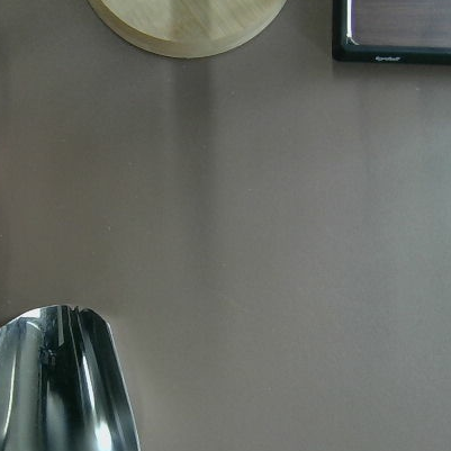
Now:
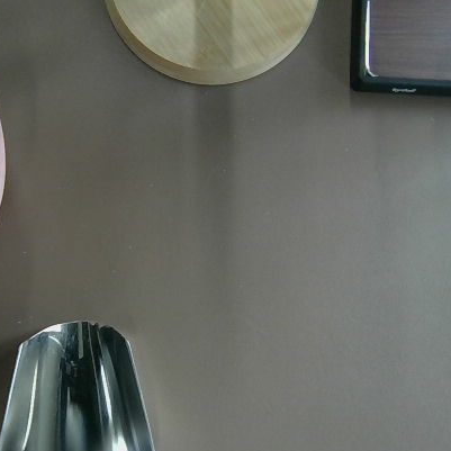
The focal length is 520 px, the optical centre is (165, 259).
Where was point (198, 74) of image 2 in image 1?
[175, 47]
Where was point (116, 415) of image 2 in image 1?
[98, 400]
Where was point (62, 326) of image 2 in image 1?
[41, 311]
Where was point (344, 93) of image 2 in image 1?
[327, 64]
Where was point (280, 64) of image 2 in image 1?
[260, 35]
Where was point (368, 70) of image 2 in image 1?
[350, 38]
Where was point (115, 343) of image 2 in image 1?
[95, 327]
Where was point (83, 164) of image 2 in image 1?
[59, 144]
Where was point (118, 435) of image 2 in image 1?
[101, 420]
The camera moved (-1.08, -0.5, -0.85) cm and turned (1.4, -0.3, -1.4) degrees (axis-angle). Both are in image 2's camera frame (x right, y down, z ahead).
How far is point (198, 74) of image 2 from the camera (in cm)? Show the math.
In image 1: (175, 47)
Lens distortion: small
Without the rotation = (175, 47) rotated by (-1.4, 0.3, 1.4) degrees = (183, 62)
Disparity in x = 183 - 198 = -15 px
Pixels from centre = 183 - 165 = 18 px
Depth = (focal length * move right - pixels from centre * move ahead) / disparity = (520 * (-1.08) - 18 * (-0.85)) / (-15) = (-561.6 - (-15.3)) / (-15) = -546.3 / (-15) = 36.4 cm
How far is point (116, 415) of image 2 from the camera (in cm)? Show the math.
In image 1: (98, 400)
Lens distortion: small
Without the rotation = (98, 400) rotated by (-1.4, 0.3, 1.4) degrees = (97, 412)
Disparity in x = 97 - 116 = -19 px
Pixels from centre = 97 - 165 = -68 px
Depth = (focal length * move right - pixels from centre * move ahead) / disparity = (520 * (-1.08) - (-68) * (-0.85)) / (-19) = (-561.6 - 57.8) / (-19) = -619.4 / (-19) = 32.6 cm
